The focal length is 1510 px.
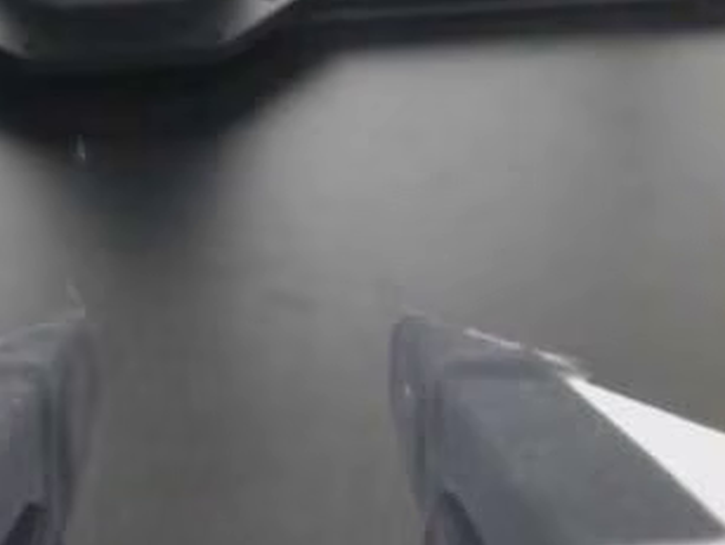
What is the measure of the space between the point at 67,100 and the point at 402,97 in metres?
0.137

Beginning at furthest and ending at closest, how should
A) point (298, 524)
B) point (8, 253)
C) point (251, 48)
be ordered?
point (251, 48)
point (8, 253)
point (298, 524)

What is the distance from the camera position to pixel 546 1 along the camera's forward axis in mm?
673

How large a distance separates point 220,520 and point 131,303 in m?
0.102

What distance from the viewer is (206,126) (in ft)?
1.968

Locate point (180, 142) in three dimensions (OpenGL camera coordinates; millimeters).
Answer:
(-72, 51, -592)

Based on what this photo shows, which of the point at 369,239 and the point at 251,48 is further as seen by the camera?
the point at 251,48

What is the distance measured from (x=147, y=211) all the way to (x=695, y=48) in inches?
9.92

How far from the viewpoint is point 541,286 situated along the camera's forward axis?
535 millimetres

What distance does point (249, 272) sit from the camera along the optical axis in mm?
535

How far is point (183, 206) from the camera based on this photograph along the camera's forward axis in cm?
56.2

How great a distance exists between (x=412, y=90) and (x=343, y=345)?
0.504 ft

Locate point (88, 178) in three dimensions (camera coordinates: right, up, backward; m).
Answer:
(-0.105, 0.036, -0.573)

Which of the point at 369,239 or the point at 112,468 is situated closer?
the point at 112,468

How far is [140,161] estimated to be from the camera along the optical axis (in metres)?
0.582

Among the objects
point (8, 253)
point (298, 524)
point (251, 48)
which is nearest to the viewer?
point (298, 524)

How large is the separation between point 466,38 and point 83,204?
19.1cm

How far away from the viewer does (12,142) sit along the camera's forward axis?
58.9 cm

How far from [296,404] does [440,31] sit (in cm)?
23.0

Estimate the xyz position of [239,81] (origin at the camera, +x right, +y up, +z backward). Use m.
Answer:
(-0.051, 0.080, -0.624)

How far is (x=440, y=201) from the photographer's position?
0.569 m

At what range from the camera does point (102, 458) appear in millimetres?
468

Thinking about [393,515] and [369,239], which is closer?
[393,515]
